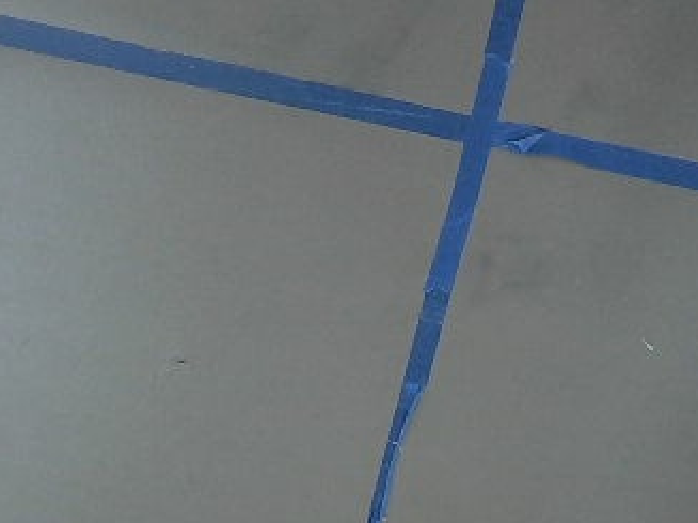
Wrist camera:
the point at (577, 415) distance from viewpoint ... 40 centimetres
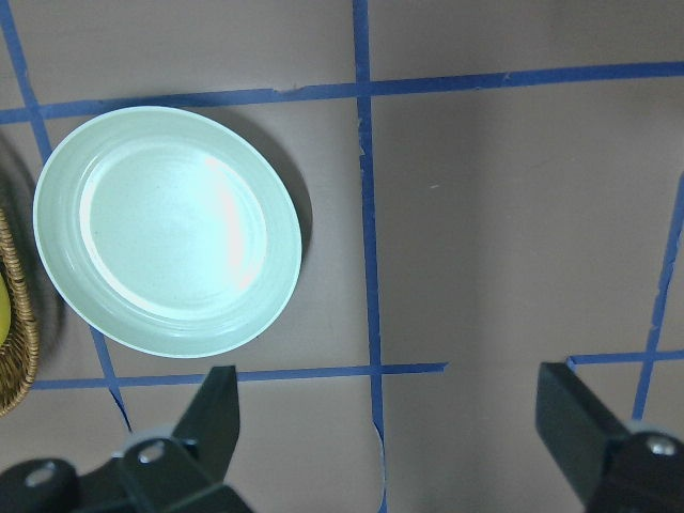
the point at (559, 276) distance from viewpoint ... 40 centimetres
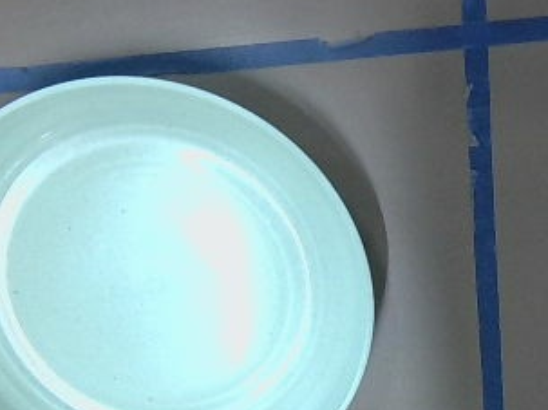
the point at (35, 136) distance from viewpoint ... 36 centimetres
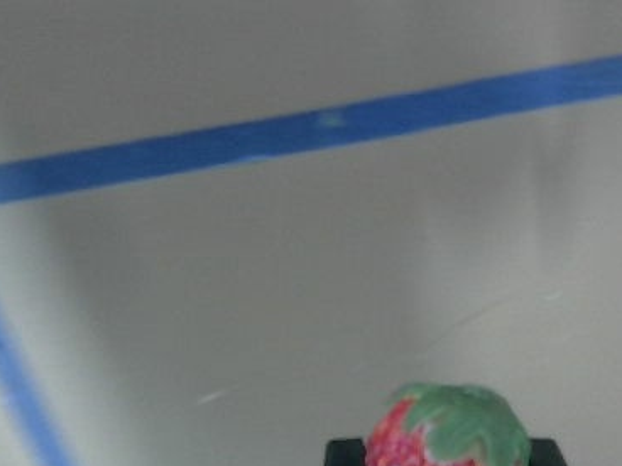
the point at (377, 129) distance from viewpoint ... 19 centimetres
